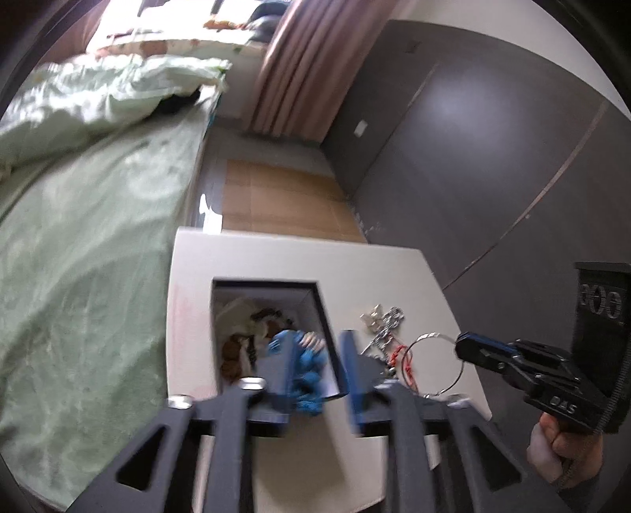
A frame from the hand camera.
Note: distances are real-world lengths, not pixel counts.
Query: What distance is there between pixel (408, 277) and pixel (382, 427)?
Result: Around 0.370m
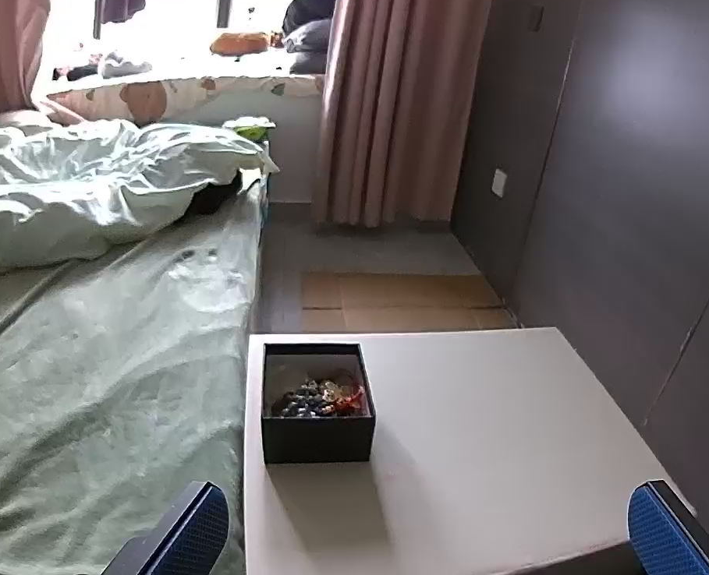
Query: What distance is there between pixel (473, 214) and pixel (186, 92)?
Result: Around 1.268m
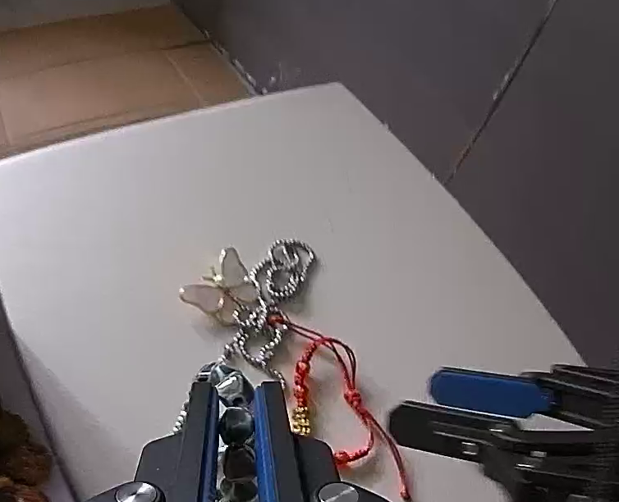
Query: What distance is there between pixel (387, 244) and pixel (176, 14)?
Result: Around 1.230m
